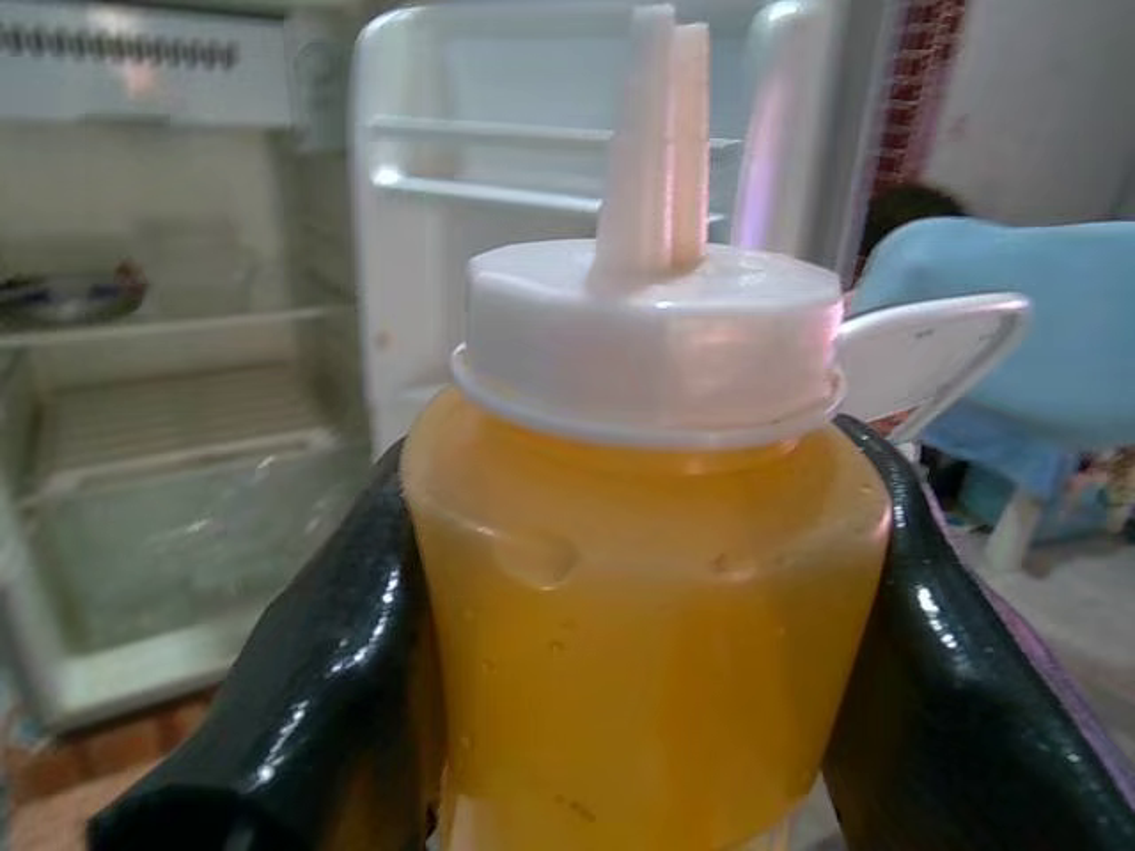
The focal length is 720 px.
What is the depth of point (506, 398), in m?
0.06
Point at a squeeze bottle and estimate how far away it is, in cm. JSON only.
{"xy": [635, 692], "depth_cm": 6.1}
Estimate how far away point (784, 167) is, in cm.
43.1
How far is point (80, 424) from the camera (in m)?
0.89
